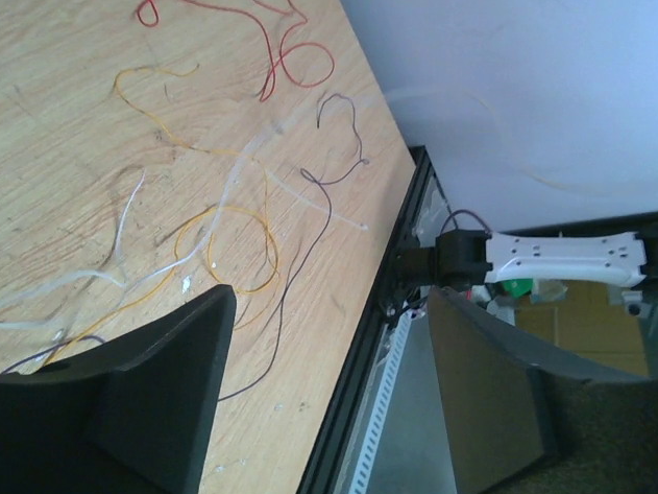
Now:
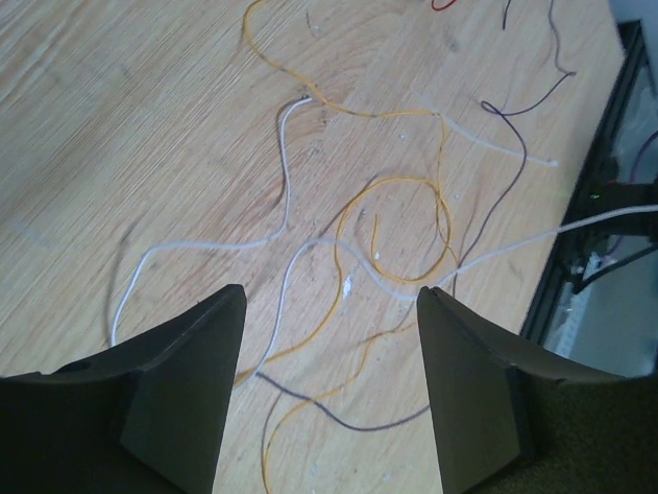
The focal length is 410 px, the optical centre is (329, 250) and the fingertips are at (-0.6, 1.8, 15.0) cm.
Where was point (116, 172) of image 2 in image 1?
out of view
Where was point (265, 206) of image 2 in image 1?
[120, 206]
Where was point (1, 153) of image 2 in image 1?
out of view
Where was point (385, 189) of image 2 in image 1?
[222, 216]
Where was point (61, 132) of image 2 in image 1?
out of view
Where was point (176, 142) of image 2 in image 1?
[51, 145]
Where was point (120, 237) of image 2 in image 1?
out of view
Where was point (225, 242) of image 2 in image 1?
[82, 225]
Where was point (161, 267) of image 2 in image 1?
[23, 232]
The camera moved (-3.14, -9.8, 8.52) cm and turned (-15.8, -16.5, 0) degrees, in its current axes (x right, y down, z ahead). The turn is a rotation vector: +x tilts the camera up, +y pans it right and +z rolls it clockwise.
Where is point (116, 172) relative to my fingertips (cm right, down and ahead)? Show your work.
Same point in image 1: out of view, so can't triangulate
Estimated depth: about 19.2 cm
Right of the camera = (x - centre x) * depth / focal length = (116 - 329) * 19.2 / 410 = -10.0 cm
Down from the camera = (y - centre y) * depth / focal length = (172 - 250) * 19.2 / 410 = -3.7 cm
From the fingertips = (right, down, depth) - fingertips = (-10.0, -3.7, 19.2) - (-0.6, 1.8, 15.0) = (-9.4, -5.5, 4.2) cm
Between the fingers? no
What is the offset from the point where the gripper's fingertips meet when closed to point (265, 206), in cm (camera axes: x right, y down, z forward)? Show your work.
Same point in image 1: (120, 206)
Lens distortion: small
Without the rotation = (120, 206) rotated by (15.8, 16.5, 0) degrees = (245, 95)
Disparity in y = 95 - 206 = -111 px
Pixels from centre = 95 - 250 = -155 px
Depth = (focal length * move down - pixels from centre * move ahead) / disparity = (410 * (-9.8) - (-155) * 8.52) / (-111) = (-4018 - (-1320.6)) / (-111) = -2697.4 / (-111) = 24.3 cm
Right of the camera = (x - centre x) * depth / focal length = (265 - 329) * 24.3 / 410 = -3.8 cm
Down from the camera = (y - centre y) * depth / focal length = (206 - 250) * 24.3 / 410 = -2.6 cm
From the fingertips = (right, down, depth) - fingertips = (-3.8, -2.6, 24.3) - (-0.6, 1.8, 15.0) = (-3.2, -4.4, 9.3) cm
Between the fingers? no
